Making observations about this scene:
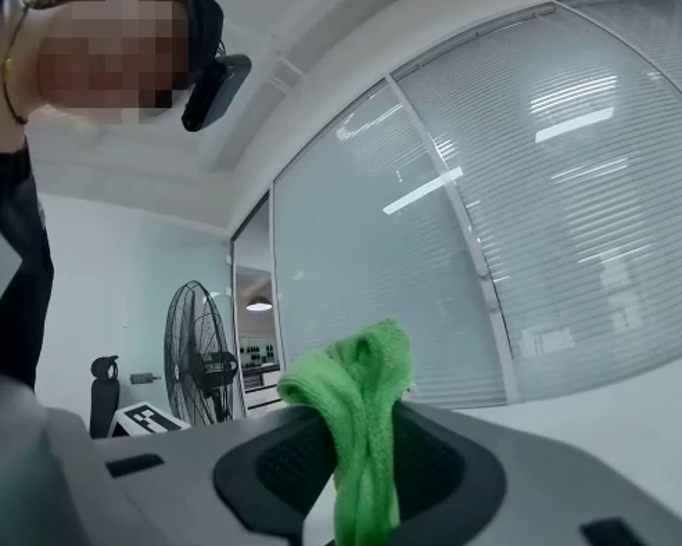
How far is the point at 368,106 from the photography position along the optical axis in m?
0.958

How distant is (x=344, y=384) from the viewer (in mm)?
88

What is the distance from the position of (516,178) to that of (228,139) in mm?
2665

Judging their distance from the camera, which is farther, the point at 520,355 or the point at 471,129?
the point at 471,129

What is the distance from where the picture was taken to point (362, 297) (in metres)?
0.800

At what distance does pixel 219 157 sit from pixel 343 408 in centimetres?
295.5

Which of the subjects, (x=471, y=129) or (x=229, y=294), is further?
(x=229, y=294)

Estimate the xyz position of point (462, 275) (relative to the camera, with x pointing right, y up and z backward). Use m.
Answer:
(0.354, 0.000, -0.554)

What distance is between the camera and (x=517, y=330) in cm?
41.4

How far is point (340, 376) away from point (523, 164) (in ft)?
2.424

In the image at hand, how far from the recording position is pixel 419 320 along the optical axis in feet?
2.061

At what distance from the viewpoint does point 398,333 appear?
0.101m

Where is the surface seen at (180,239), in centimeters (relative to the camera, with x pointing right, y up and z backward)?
(-148.2, 34.4, -172.7)

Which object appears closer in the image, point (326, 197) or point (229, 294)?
point (326, 197)

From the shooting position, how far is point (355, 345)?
0.336ft

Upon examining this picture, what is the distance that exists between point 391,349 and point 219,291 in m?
2.096

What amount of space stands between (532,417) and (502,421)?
7.0cm

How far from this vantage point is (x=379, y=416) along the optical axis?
0.264 ft

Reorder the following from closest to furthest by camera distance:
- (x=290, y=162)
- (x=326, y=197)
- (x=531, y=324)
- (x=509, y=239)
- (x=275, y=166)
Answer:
(x=531, y=324) → (x=509, y=239) → (x=326, y=197) → (x=290, y=162) → (x=275, y=166)

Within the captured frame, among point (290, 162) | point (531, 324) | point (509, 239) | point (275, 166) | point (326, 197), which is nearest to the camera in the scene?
point (531, 324)

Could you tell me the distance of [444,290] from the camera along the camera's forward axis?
0.587m

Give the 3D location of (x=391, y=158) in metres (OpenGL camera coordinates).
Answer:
(0.198, 0.475, -0.802)

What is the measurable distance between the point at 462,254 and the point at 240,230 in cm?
197.3
